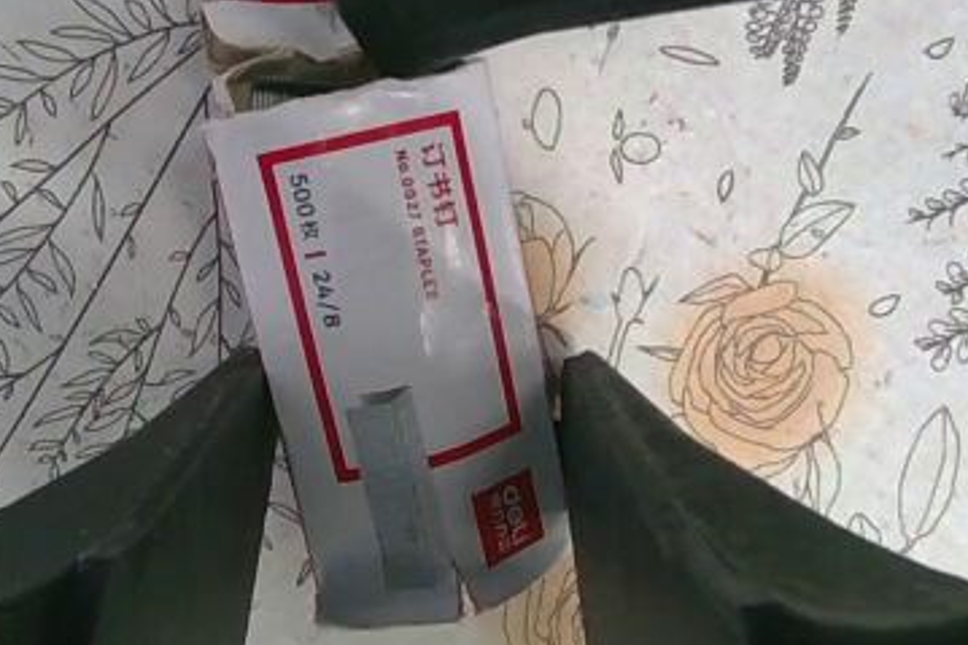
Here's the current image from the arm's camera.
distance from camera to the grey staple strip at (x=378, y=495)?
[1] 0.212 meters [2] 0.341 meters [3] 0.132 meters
3
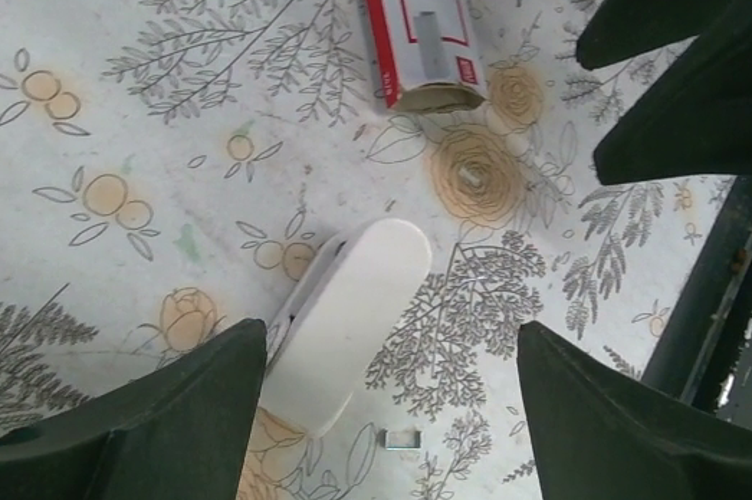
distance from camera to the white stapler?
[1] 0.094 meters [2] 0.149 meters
2
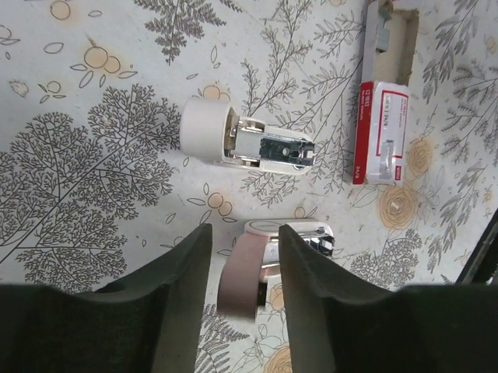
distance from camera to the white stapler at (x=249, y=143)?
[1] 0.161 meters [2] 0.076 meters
1
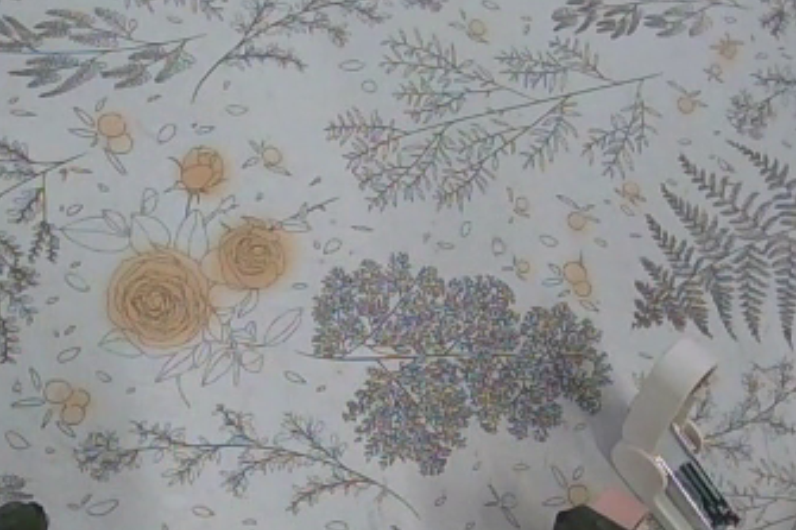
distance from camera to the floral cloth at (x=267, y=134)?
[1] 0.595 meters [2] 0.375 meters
2
